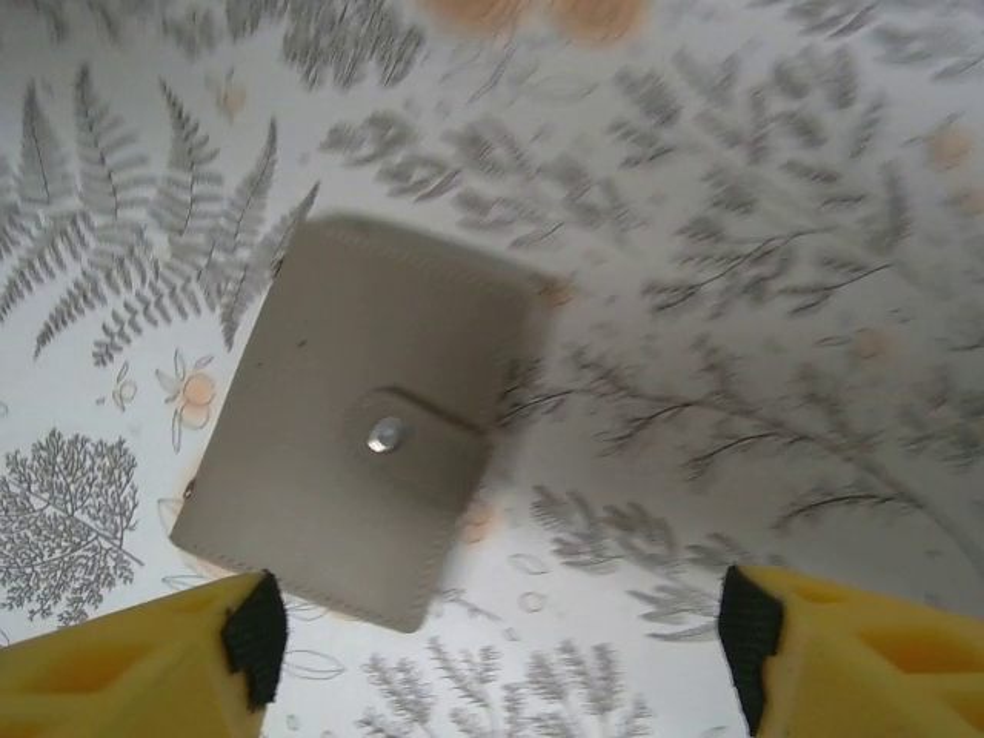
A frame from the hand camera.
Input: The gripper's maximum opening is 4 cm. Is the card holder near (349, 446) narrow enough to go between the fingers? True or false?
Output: False.
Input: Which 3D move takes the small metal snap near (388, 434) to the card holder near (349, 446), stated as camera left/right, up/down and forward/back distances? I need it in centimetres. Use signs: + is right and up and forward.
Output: -1.2, -0.4, +0.1
